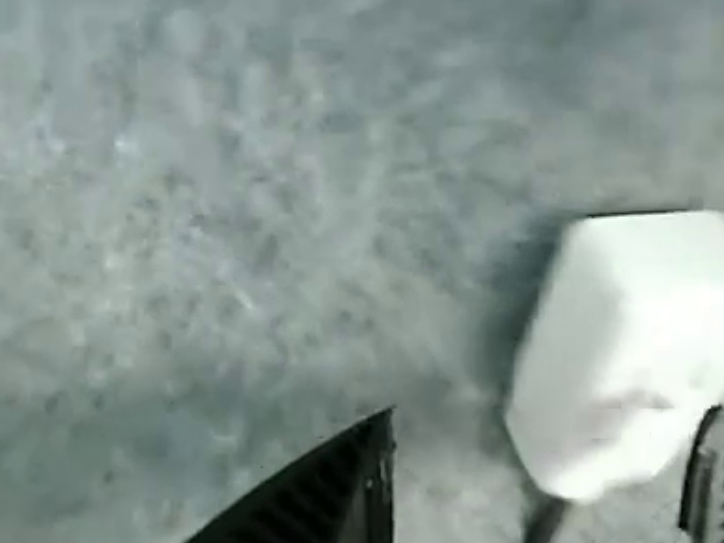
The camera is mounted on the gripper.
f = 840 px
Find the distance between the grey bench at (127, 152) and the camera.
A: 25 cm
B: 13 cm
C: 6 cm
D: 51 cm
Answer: B: 13 cm
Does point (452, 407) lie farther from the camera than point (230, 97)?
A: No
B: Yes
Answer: B: Yes
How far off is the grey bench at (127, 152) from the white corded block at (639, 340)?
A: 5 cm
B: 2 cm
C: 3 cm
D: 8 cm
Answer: D: 8 cm
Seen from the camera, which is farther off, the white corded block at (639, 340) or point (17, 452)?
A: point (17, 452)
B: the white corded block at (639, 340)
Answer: A: point (17, 452)
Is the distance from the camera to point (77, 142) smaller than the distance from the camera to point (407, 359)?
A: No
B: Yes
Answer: B: Yes
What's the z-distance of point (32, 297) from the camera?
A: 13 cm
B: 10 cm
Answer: A: 13 cm
